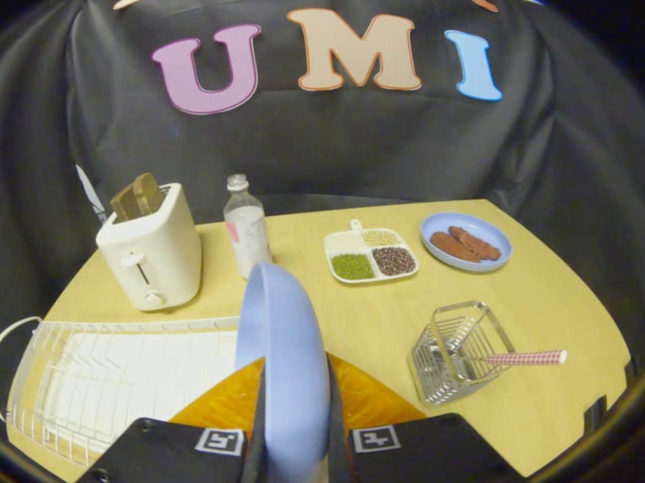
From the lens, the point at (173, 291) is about 38 cm away.
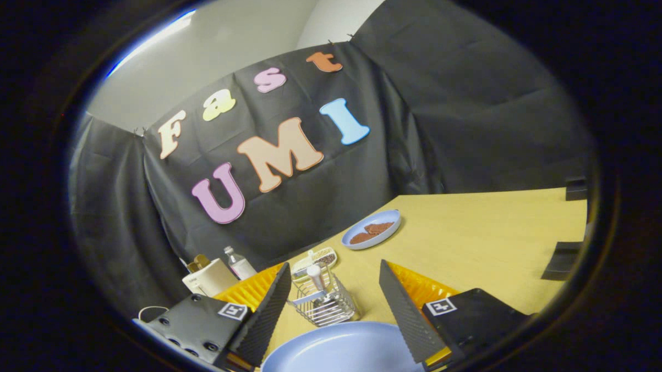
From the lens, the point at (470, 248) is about 21 cm away.
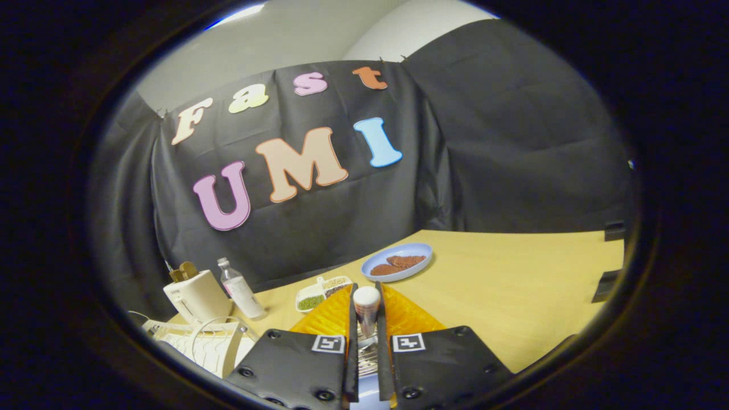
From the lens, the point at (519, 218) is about 68 cm away.
